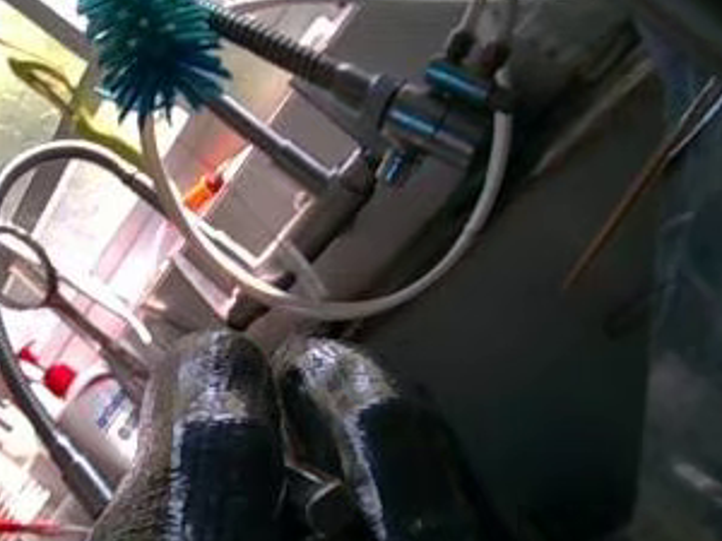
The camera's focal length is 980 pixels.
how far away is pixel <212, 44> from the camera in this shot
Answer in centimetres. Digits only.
42.2
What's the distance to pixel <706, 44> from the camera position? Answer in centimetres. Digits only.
25.1
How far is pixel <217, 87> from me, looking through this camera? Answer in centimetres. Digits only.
43.6
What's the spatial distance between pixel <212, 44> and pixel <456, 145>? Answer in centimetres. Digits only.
11.6
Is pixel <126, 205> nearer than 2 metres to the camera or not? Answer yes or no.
yes
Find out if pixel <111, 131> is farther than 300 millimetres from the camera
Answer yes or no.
yes
